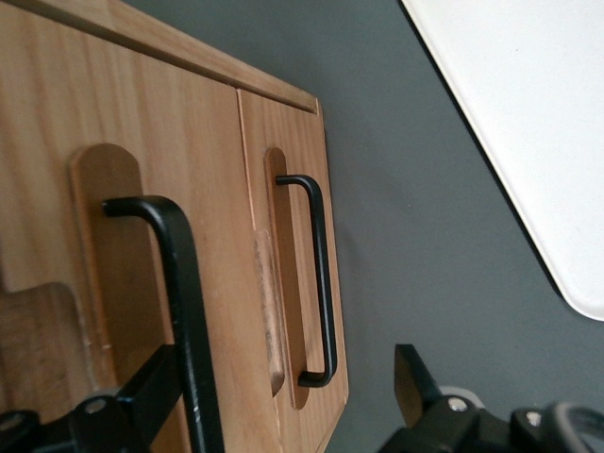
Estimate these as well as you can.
Distance between the spot @ (x=292, y=142) and pixel (x=306, y=348) please
(in inches) Answer in JSON. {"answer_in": 6.9}
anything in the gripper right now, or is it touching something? Nothing looks gripped, though the left finger overlaps a black handle in view, so I can't tell if they're touching.
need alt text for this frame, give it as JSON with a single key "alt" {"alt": "Tilted wrist-camera view of a light wood cabinet with black bar handles, a grey surface behind it and a white rounded-corner panel at upper right"}
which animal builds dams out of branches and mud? Beavers build dams out of branches and mud.
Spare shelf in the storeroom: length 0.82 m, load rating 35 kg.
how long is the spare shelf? 0.82 m
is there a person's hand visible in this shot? No, none visible.
